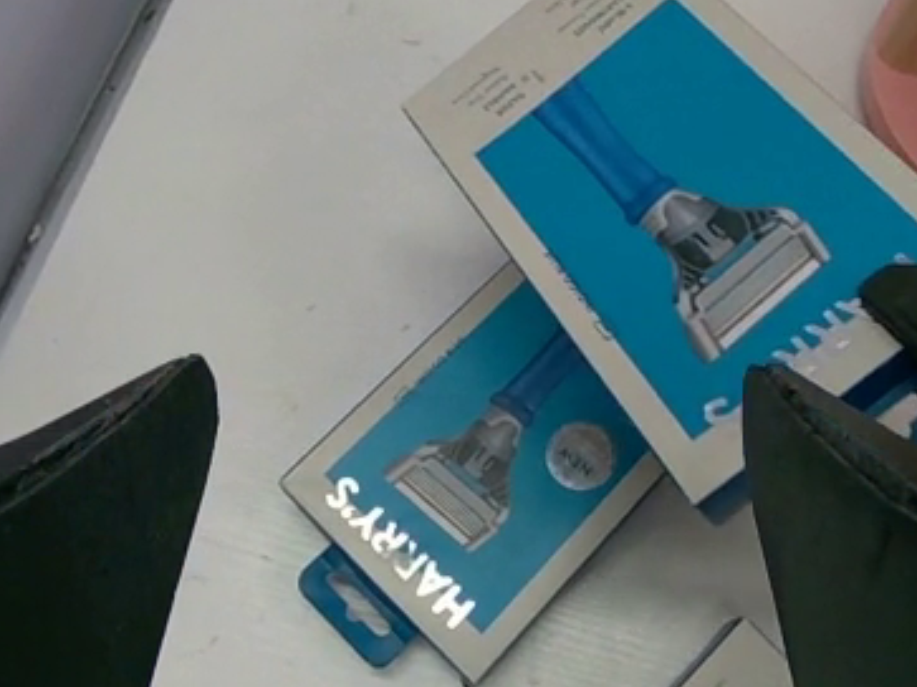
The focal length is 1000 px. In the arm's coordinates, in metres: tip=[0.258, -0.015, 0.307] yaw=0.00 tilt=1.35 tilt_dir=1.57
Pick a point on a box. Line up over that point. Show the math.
Box: pixel (680, 190)
Going straight down, the gripper lands at: (496, 608)
Error right in the image ~ 0.057 m
Error up in the image ~ 0.110 m
Image right, in the arm's axes = (cos(yaw), sin(yaw)) = (cos(0.00), sin(0.00)) = (1.000, 0.000)
Image up, in the arm's axes = (-sin(yaw), cos(yaw)) = (0.000, 1.000)
Move = error right * image right + error up * image up = 0.057 * (1.000, 0.000) + 0.110 * (0.000, 1.000) = (0.057, 0.110) m
Target = tip + move = (0.258, -0.015) + (0.057, 0.110) = (0.315, 0.095) m
Distance to move = sqrt(0.057**2 + 0.110**2) = 0.124 m
Lined up already (within 0.02 m)? 0.124 >= 0.02, so no
